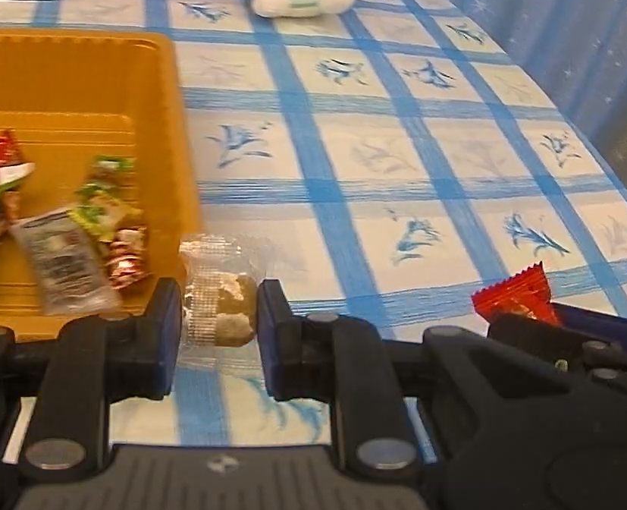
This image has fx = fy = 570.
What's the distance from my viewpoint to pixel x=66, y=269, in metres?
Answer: Somewhere near 0.305 metres.
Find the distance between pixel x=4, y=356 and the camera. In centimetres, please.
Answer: Looks like 8.4 centimetres.
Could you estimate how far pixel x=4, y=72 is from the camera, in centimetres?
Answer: That's 37.7 centimetres.
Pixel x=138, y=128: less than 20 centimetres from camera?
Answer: No
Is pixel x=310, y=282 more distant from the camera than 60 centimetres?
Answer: No
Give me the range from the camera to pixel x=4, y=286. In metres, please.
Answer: Looks like 0.307 metres.
